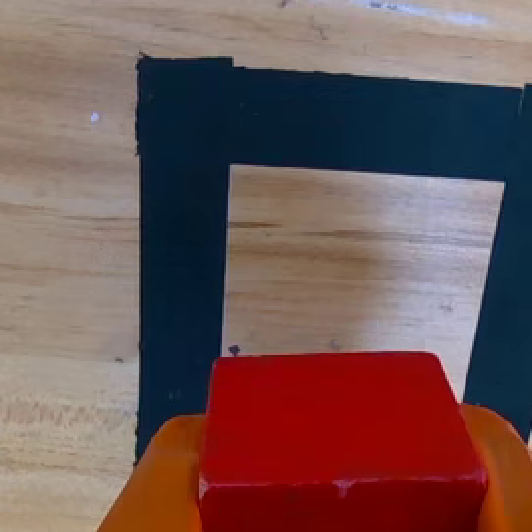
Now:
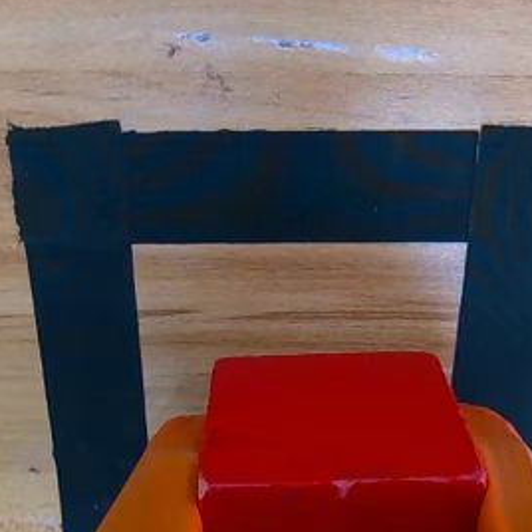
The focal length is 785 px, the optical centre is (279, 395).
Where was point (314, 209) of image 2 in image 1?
[384, 144]
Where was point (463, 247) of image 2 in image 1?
[501, 185]
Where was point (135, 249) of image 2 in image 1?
[233, 168]
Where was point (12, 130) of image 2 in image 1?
[143, 58]
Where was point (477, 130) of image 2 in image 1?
[521, 87]
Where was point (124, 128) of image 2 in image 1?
[235, 63]
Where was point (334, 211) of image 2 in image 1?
[400, 147]
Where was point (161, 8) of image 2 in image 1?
out of view
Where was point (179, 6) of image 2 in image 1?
out of view
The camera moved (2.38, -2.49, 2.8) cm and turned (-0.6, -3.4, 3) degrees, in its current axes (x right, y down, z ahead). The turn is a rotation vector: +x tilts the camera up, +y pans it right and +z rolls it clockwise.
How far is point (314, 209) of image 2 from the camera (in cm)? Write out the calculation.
Match in image 1: (384, 144)
Lens distortion: small
With the camera's turn undone = (384, 144) rotated by (0.6, 3.4, -3) degrees = (419, 126)
Disparity in x = 419 − 314 = 105 px
Pixels from centre = 419 − 279 = 140 px
Depth = (focal length × move right − pixels from centre × move ahead) / disparity = (785 × 2.38 − 140 × 2.8) / 105 = (1868.3 − 392) / 105 = 1476.3 / 105 = 14.1 cm
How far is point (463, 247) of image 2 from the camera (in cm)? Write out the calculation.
Match in image 1: (501, 185)
Lens distortion: small
With the camera's turn undone = (501, 185) rotated by (0.6, 3.4, -3) degrees = (541, 159)
Disparity in y = 159 − 247 = -88 px
Pixels from centre = 159 − 395 = -236 px
Depth = (focal length × move down − pixels from centre × move ahead) / disparity = (785 × (-2.49) − (-236) × 2.8) / (-88) = (-1954.65 − (-660.8)) / (-88) = -1293.85 / (-88) = 14.7 cm
